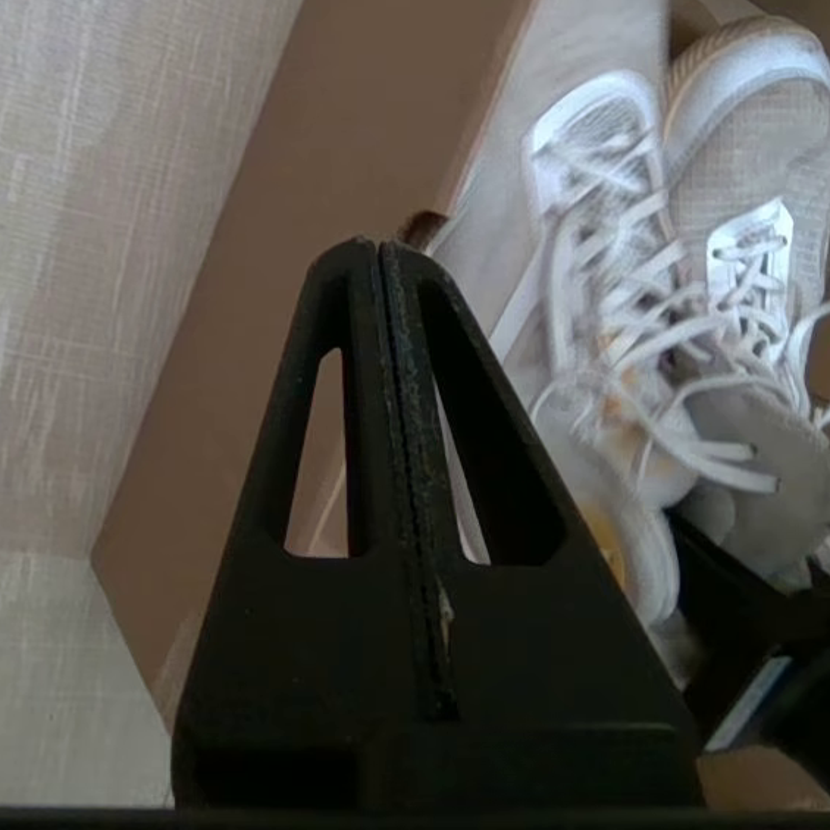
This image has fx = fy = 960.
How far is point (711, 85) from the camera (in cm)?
34.3
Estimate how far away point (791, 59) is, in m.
0.343
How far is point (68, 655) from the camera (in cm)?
35.9
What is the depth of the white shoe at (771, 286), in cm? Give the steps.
Physical span ≈ 20.1 cm
Opposite edges: (760, 19), (785, 584)
Span in pixels = sqrt((785 - 760)^2 + (584 - 19)^2) = 566 px
Depth = focal length * physical span / span in pixels = 960 * 20.1 / 566 = 34.1 cm
